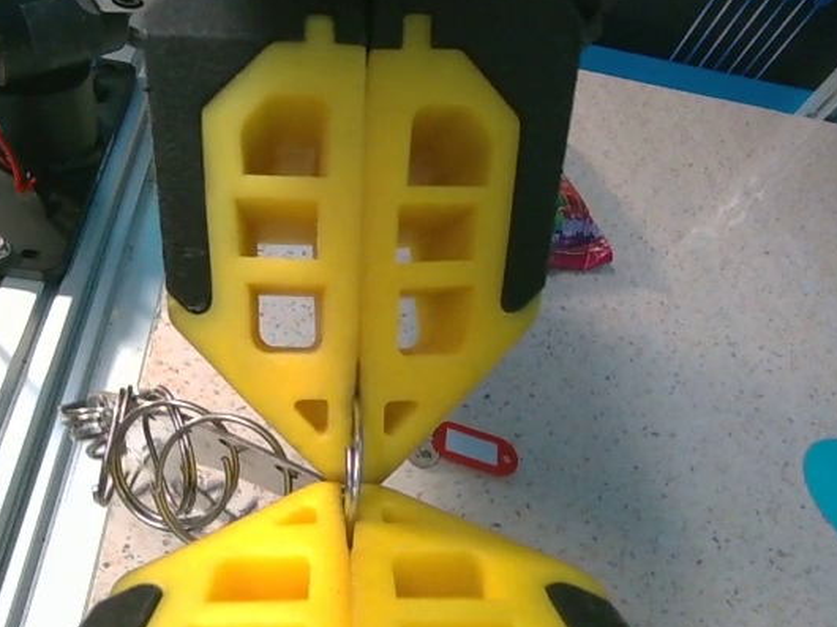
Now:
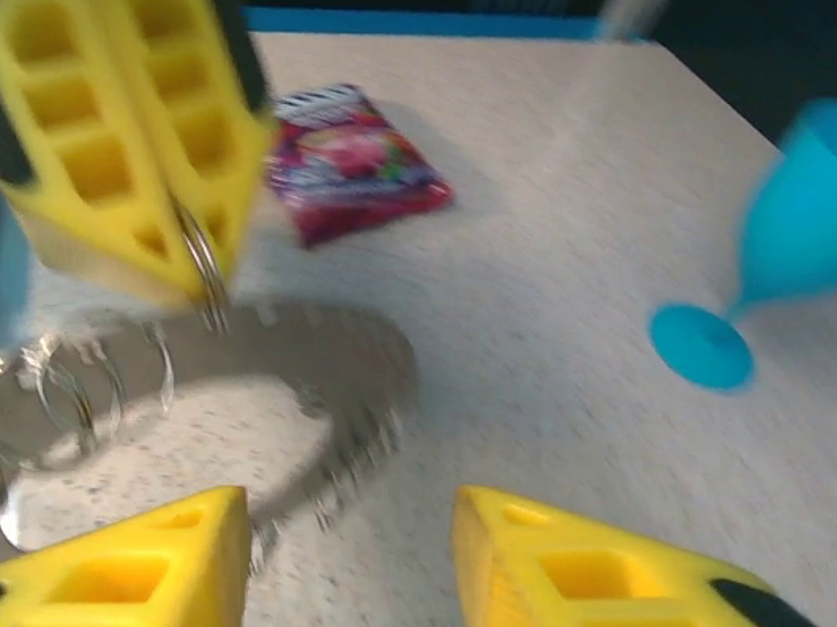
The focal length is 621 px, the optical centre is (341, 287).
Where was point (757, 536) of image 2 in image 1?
out of view
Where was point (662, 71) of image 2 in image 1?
out of view
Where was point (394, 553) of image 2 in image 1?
out of view
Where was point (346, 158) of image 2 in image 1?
hidden
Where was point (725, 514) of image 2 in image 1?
out of view
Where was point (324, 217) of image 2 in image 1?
hidden
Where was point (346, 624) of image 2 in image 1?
out of view
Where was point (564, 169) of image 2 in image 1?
[737, 254]
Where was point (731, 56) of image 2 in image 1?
out of view
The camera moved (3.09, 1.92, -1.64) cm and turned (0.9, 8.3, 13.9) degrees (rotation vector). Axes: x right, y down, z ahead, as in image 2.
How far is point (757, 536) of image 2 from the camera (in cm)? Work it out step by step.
Same point in image 1: out of view, so can't triangulate
Depth by eye ≈ 33.7 cm
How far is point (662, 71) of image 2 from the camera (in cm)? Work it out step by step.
Same point in image 1: out of view, so can't triangulate
Depth by eye ≈ 71.1 cm
